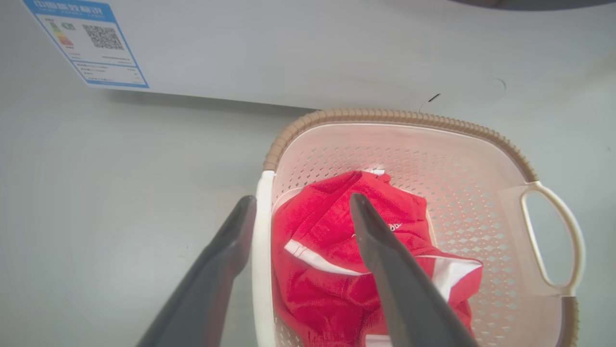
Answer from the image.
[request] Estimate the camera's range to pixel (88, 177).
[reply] about 24.9 centimetres
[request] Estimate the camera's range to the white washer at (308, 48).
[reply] about 23.2 centimetres
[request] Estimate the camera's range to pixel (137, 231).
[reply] about 25.1 centimetres
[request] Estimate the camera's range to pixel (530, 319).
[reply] about 21.8 centimetres
